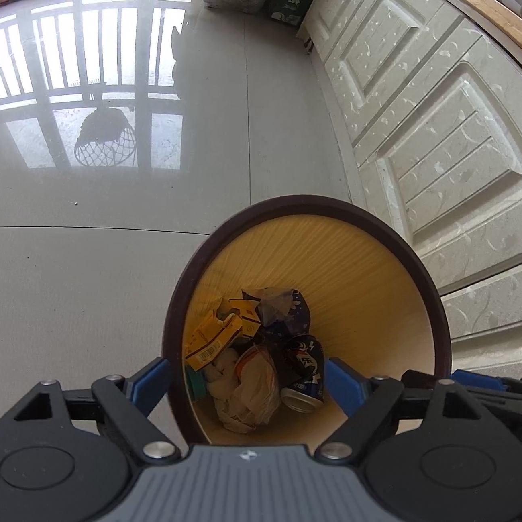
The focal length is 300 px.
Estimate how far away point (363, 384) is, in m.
0.102
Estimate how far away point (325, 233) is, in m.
0.268
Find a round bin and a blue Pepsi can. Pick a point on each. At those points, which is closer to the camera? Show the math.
Round bin: at (374, 301), depth ≈ 30.7 cm
Blue Pepsi can: at (302, 352), depth ≈ 39.1 cm
Depths: 30.7 < 39.1
Answer: round bin
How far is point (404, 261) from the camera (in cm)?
25.2
